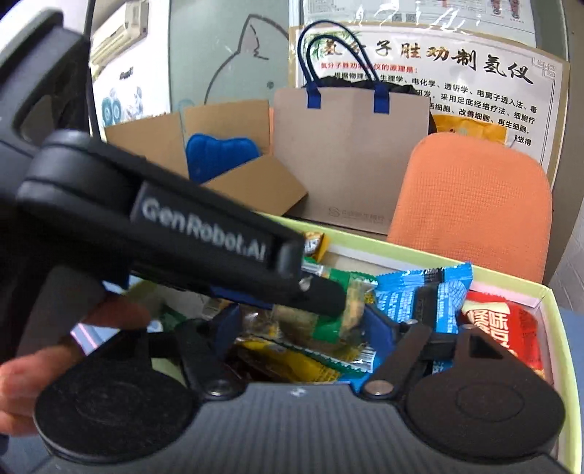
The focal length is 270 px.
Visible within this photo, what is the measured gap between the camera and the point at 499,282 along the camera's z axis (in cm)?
16.5

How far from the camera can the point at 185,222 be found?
0.061 meters

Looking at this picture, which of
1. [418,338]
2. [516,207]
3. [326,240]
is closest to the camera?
[418,338]

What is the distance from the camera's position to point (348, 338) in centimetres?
14.1

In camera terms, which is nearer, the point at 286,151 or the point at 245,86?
the point at 286,151

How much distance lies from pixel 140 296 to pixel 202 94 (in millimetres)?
1325

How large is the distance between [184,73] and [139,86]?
0.534 meters

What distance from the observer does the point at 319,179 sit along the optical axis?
2.389 feet

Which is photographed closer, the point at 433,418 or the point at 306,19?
the point at 433,418

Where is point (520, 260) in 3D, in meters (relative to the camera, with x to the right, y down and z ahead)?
(0.453, 0.036, 0.427)

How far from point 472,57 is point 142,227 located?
0.921 metres

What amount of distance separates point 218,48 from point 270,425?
1394mm

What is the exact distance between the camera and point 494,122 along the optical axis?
0.614 metres

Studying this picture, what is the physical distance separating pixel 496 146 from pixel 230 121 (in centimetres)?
71.8

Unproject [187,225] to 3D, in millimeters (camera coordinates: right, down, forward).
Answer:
(-27, -4, 61)

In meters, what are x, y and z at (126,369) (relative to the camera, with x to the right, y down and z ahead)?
(-0.044, 0.032, 0.053)

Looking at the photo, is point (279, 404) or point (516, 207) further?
point (516, 207)

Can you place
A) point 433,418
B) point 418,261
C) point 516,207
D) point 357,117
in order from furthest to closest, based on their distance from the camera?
point 357,117, point 516,207, point 418,261, point 433,418

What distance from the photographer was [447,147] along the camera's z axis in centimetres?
47.4

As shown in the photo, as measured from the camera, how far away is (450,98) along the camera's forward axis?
658mm

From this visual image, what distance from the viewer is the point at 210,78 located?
1.090 meters

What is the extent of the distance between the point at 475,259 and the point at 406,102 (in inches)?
15.69

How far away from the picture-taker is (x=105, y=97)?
5.409ft
